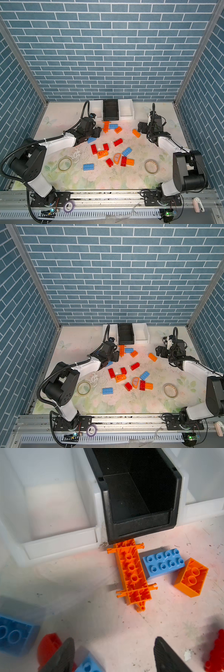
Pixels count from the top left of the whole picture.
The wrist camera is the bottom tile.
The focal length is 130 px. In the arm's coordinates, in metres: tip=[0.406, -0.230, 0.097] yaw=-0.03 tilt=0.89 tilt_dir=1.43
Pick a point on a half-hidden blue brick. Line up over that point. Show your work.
Half-hidden blue brick: at (87, 664)
Going straight down, the gripper lands at: (105, 633)
Error right in the image ≈ -0.021 m
Error up in the image ≈ -0.029 m
Image right, in the arm's axes = (cos(yaw), sin(yaw)) = (cos(-0.03), sin(-0.03)) = (1.000, -0.030)
Image up, in the arm's axes = (-sin(yaw), cos(yaw)) = (0.030, 1.000)
Move = error right × image right + error up × image up = -0.021 × (1.000, -0.030) + (-0.029) × (0.030, 1.000) = (-0.022, -0.028) m
Target = tip + move = (0.406, -0.230) + (-0.022, -0.028) = (0.384, -0.258) m
Distance to move = √((-0.022)² + (-0.028)²) = 0.036 m
Already lined up (within 0.02 m)? 0.036 ≥ 0.02, so no
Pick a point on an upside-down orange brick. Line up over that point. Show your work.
Upside-down orange brick: at (191, 576)
Going straight down, the gripper lands at: (105, 633)
Error right in the image ≈ 0.126 m
Error up in the image ≈ 0.073 m
Image right, in the arm's axes = (cos(yaw), sin(yaw)) = (cos(-0.03), sin(-0.03)) = (1.000, -0.030)
Image up, in the arm's axes = (-sin(yaw), cos(yaw)) = (0.030, 1.000)
Move = error right × image right + error up × image up = 0.126 × (1.000, -0.030) + 0.073 × (0.030, 1.000) = (0.128, 0.069) m
Target = tip + move = (0.406, -0.230) + (0.128, 0.069) = (0.534, -0.161) m
Distance to move = √(0.128² + 0.069²) = 0.145 m
Already lined up (within 0.02 m)? 0.145 ≥ 0.02, so no
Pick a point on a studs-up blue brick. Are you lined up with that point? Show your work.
Studs-up blue brick: at (163, 562)
Going straight down, the gripper lands at: (105, 633)
Error right in the image ≈ 0.087 m
Error up in the image ≈ 0.094 m
Image right, in the arm's axes = (cos(yaw), sin(yaw)) = (cos(-0.03), sin(-0.03)) = (1.000, -0.030)
Image up, in the arm's axes = (-sin(yaw), cos(yaw)) = (0.030, 1.000)
Move = error right × image right + error up × image up = 0.087 × (1.000, -0.030) + 0.094 × (0.030, 1.000) = (0.090, 0.091) m
Target = tip + move = (0.406, -0.230) + (0.090, 0.091) = (0.496, -0.139) m
Distance to move = √(0.090² + 0.091²) = 0.128 m
Lined up (within 0.02 m)? 0.128 ≥ 0.02, so no
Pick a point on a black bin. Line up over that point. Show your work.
Black bin: at (140, 526)
Going straight down, the gripper lands at: (105, 633)
Error right in the image ≈ 0.046 m
Error up in the image ≈ 0.141 m
Image right, in the arm's axes = (cos(yaw), sin(yaw)) = (cos(-0.03), sin(-0.03)) = (1.000, -0.030)
Image up, in the arm's axes = (-sin(yaw), cos(yaw)) = (0.030, 1.000)
Move = error right × image right + error up × image up = 0.046 × (1.000, -0.030) + 0.141 × (0.030, 1.000) = (0.050, 0.140) m
Target = tip + move = (0.406, -0.230) + (0.050, 0.140) = (0.456, -0.090) m
Distance to move = √(0.050² + 0.140²) = 0.149 m
Already lined up (within 0.02 m)? 0.149 ≥ 0.02, so no
